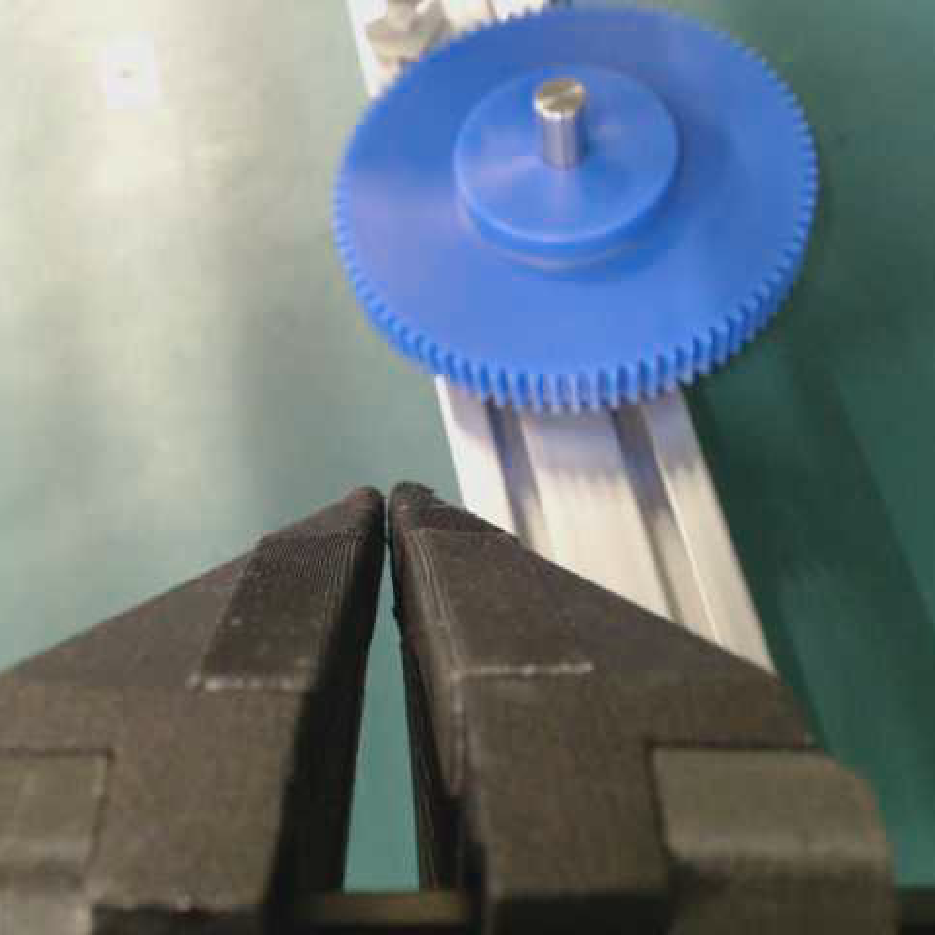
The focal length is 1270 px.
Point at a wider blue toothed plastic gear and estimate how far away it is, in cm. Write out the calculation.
Position in the image: (538, 320)
Endpoints: (336, 209), (813, 209)
Size in pixels = 813 − 336 = 477 px
Actual size ≈ 12.0 cm
Distance from the camera = focal length × actual size ÷ size in pixels = 1270 × 12.0 ÷ 477 = 31.9 cm
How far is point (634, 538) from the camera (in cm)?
30.8
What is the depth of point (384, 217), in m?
0.33
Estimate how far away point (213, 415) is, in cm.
36.9
